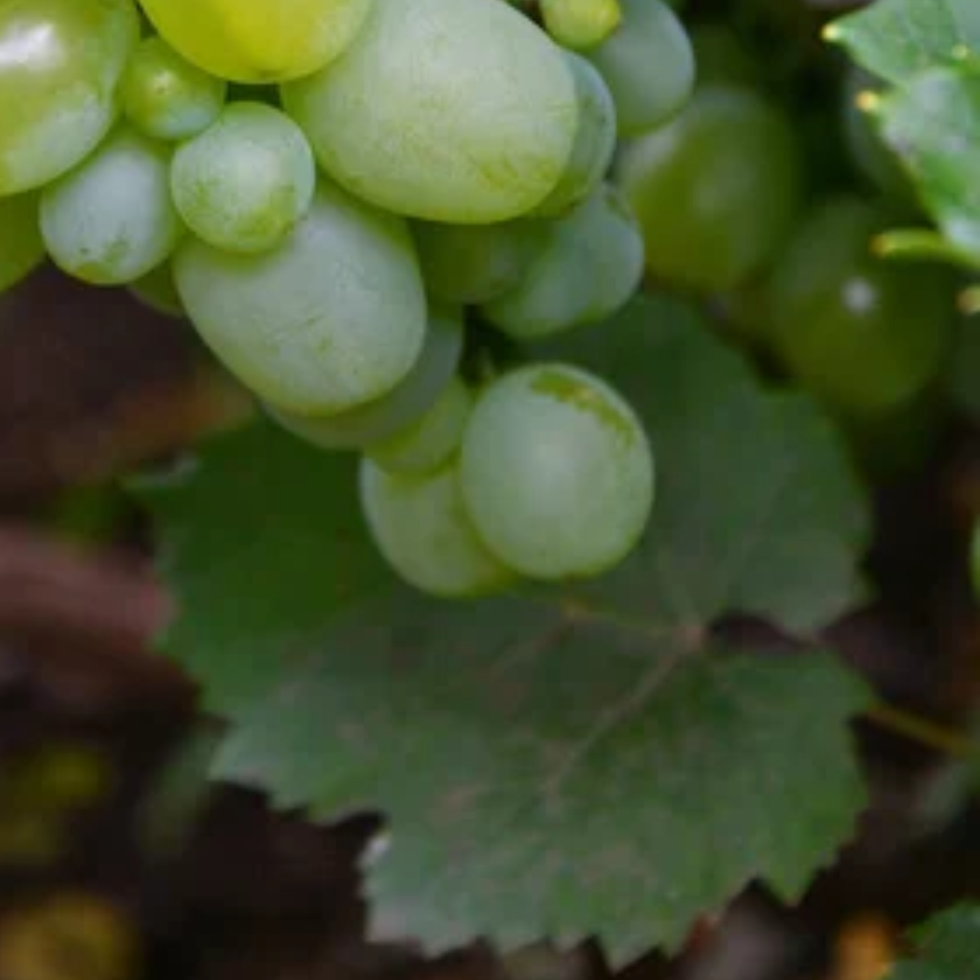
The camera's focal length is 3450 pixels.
1. Next: the spot at <922, 288> or the spot at <544, 435>, which is closer to the camera?
The spot at <544, 435>.
2. Determine whether the grape leaf at <544, 677> is positioned at a distance of less than 20 cm from the camera.
No.
3. How distant is the spot at <922, 288> from the grape leaf at <544, 677>? Answer in cm.
6.1 cm.
4. What's the distance to the spot at <159, 85> from the camera position? Answer in cm.
27.9 cm.
5. How far off is the spot at <477, 40> from whoever took this picture? Answer in cm.
28.0 cm.
